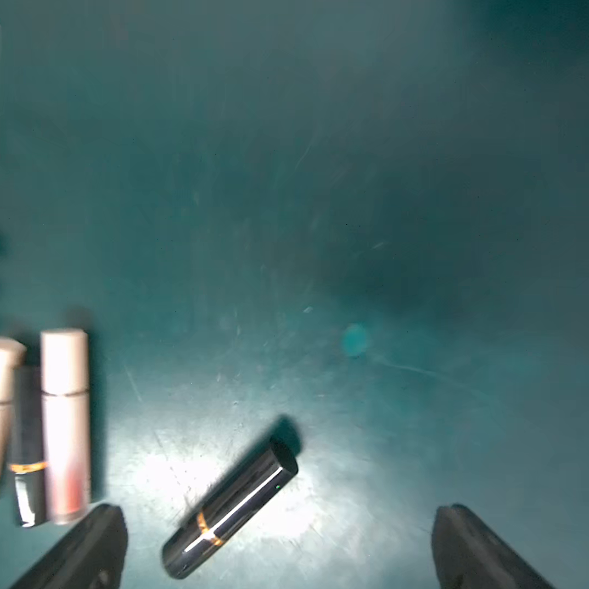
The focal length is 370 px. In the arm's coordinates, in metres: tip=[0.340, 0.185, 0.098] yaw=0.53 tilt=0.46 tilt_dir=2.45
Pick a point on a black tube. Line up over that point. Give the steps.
Black tube: at (251, 486)
Going straight down, the gripper lands at: (303, 418)
Error right in the picture ≈ -0.023 m
Error up in the picture ≈ -0.028 m
Picture right, in the arm's axes = (cos(yaw), sin(yaw)) = (cos(0.53), sin(0.53)) = (0.863, 0.506)
Picture up, in the arm's axes = (-sin(yaw), cos(yaw)) = (-0.506, 0.863)
Move = error right × picture right + error up × picture up = -0.023 × (0.863, 0.506) + (-0.028) × (-0.506, 0.863) = (-0.006, -0.036) m
Target = tip + move = (0.340, 0.185) + (-0.006, -0.036) = (0.334, 0.149) m
Distance to move = √((-0.006)² + (-0.036)²) = 0.036 m
Lined up to begin with (within 0.02 m)? 0.036 ≥ 0.02, so no
